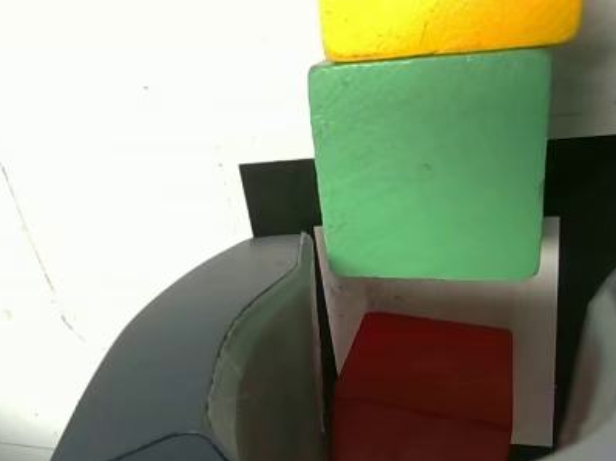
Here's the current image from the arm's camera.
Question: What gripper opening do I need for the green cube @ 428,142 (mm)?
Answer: 40 mm

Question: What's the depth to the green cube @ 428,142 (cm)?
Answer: 10.5 cm

